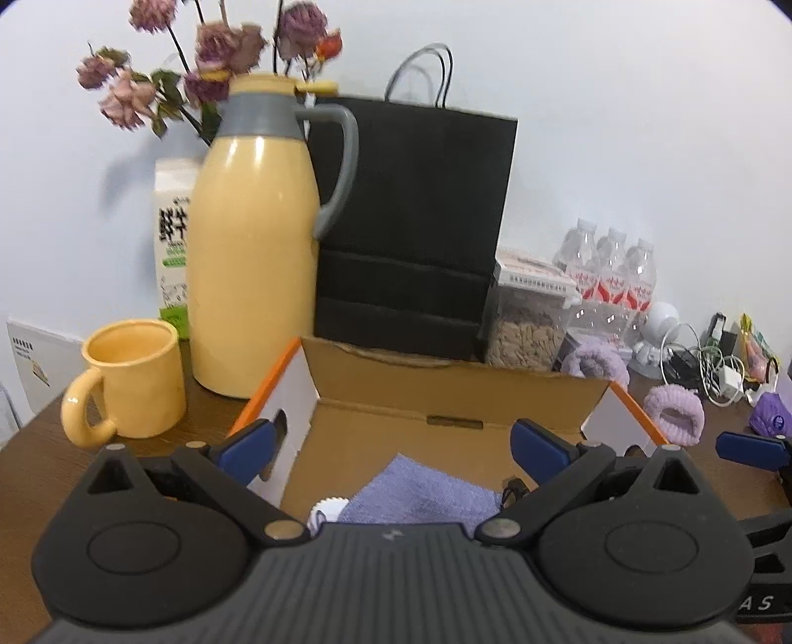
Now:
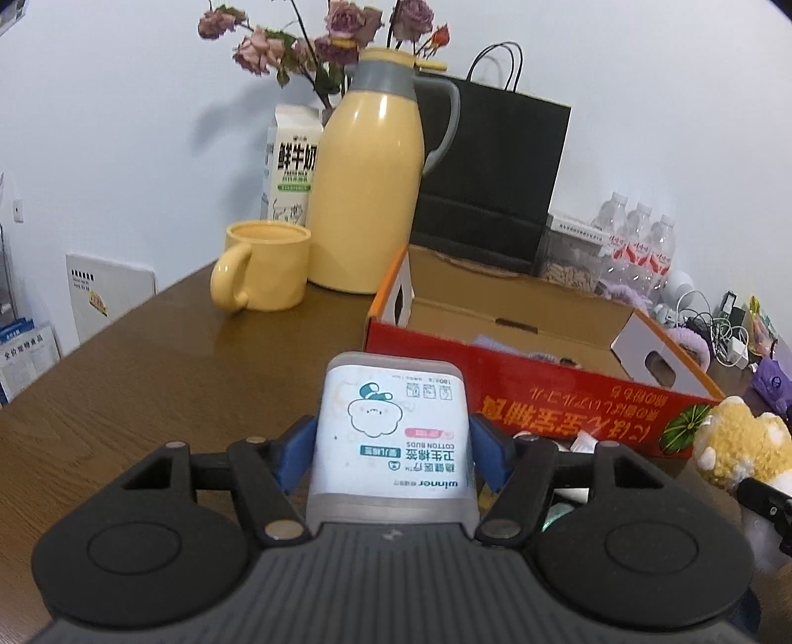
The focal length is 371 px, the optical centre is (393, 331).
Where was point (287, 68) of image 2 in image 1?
[164, 114]
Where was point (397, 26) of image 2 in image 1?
[282, 42]
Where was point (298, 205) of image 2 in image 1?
[186, 283]
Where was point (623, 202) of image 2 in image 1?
[591, 230]
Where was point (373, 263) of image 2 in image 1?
[264, 361]
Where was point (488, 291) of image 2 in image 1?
[412, 384]
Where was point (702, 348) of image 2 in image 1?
[695, 408]
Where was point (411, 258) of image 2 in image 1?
[307, 352]
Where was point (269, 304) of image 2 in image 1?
[139, 432]
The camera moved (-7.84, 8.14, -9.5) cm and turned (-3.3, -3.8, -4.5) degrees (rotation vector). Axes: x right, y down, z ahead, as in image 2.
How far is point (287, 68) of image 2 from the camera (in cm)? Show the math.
Same point in image 1: (164, 114)
Lens distortion: too large to triangulate
Estimated depth ≈ 42.4 cm
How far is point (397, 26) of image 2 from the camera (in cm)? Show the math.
Same point in image 1: (282, 42)
Lens distortion: too large to triangulate
Estimated depth ≈ 37.1 cm
